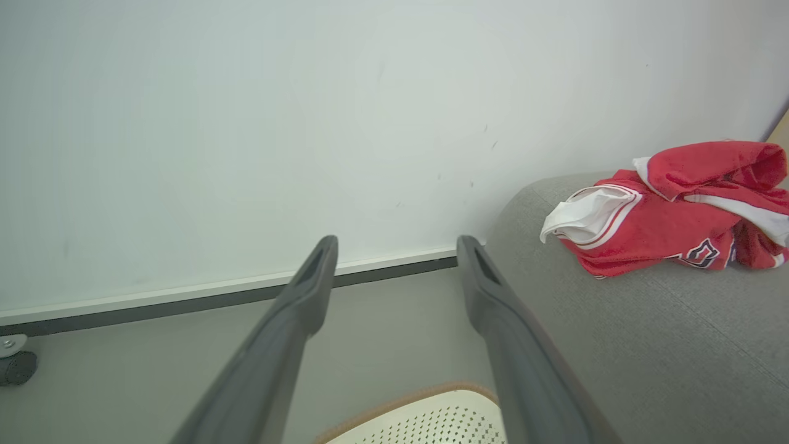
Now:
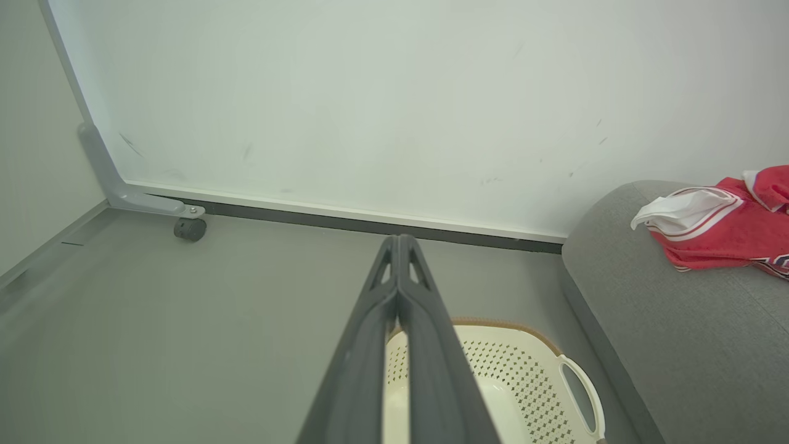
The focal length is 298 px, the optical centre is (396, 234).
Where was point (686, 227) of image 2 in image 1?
[595, 233]
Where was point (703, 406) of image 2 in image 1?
[659, 422]
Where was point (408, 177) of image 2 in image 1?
[295, 228]
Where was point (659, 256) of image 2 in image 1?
[574, 264]
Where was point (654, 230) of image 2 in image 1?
[564, 238]
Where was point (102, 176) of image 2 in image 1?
out of view
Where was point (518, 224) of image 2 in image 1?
[431, 245]
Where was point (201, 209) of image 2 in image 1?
[21, 339]
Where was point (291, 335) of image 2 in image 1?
out of view
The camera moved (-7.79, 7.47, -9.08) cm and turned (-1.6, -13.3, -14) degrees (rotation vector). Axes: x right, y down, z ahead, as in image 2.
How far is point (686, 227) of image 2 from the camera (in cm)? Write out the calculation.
In image 1: (595, 233)
Lens distortion: too large to triangulate
Depth by eye ≈ 41.7 cm
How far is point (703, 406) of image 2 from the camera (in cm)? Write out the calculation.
In image 1: (659, 422)
Lens distortion: too large to triangulate
Depth by eye ≈ 36.7 cm
